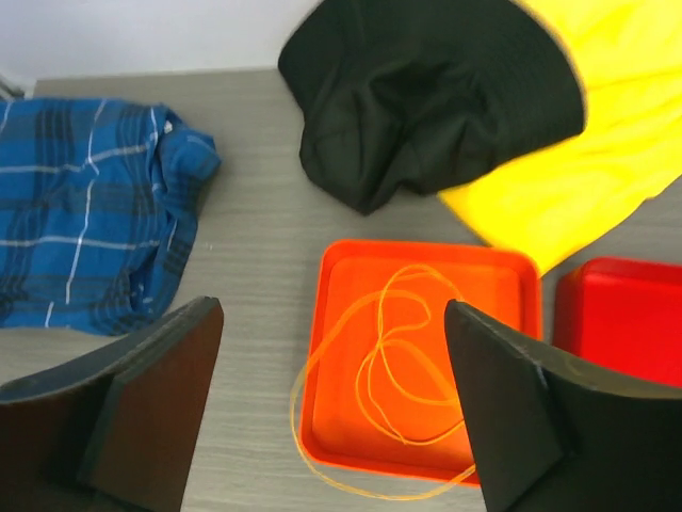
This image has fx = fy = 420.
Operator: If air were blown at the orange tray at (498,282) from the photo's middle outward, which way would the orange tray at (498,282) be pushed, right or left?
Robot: right
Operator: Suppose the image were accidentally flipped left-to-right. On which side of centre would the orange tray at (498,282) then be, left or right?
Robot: left
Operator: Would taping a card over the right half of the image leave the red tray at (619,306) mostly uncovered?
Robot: no
